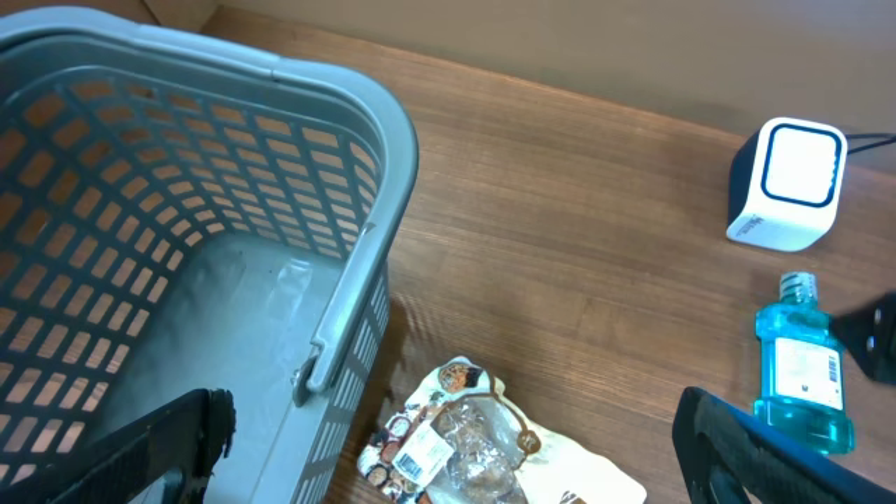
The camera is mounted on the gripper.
If the image were cropped to keep only x >= width / 2, would the part of the basket @ (210, 158) be cut out?
Answer:
Yes
Say someone nudges the basket @ (210, 158) straight away from the middle of the picture. Would it slide right or left?
Answer:
Left
